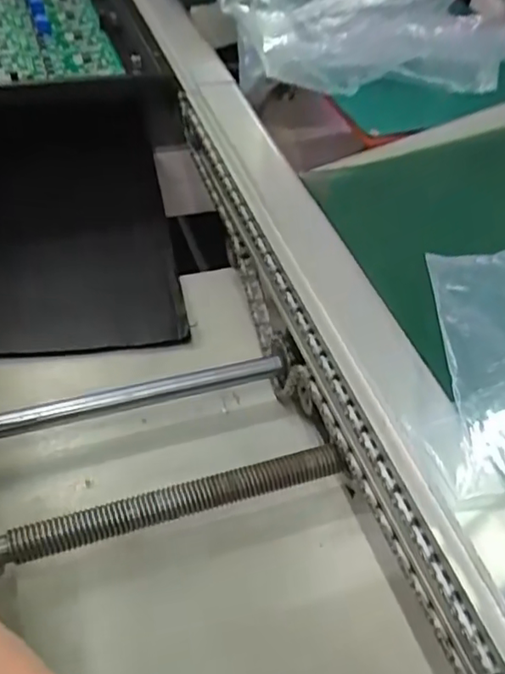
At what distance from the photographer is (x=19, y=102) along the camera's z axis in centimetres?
52.3

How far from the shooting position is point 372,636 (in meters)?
0.317

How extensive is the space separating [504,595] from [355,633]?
0.118 meters

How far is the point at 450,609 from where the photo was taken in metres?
0.241

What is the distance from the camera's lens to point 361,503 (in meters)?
0.383

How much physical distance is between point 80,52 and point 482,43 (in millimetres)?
374

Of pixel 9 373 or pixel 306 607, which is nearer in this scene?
pixel 306 607

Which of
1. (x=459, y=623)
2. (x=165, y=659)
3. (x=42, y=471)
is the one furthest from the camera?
(x=42, y=471)

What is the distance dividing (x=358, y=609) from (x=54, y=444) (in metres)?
0.236

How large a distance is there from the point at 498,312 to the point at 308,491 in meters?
0.169

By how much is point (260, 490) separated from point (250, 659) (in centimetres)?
9.7

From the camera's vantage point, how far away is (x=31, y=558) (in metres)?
0.323

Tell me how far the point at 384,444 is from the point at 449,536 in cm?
5.8

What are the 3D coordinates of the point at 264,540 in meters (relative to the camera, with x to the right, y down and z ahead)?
(0.008, 0.131, 0.369)

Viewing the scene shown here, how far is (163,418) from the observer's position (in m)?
0.435

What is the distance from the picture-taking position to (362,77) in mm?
527

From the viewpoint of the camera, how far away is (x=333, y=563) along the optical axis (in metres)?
0.357

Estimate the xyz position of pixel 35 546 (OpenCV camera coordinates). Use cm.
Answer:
(-11.9, 11.5, 32.3)

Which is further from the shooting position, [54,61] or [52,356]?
[54,61]

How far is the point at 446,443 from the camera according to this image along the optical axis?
28.1 cm

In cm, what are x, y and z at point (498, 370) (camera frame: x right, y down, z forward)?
(13.4, 1.9, 31.5)

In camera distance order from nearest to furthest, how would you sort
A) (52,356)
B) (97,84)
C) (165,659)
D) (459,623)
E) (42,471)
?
(459,623)
(165,659)
(42,471)
(52,356)
(97,84)

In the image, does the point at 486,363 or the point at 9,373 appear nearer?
the point at 486,363
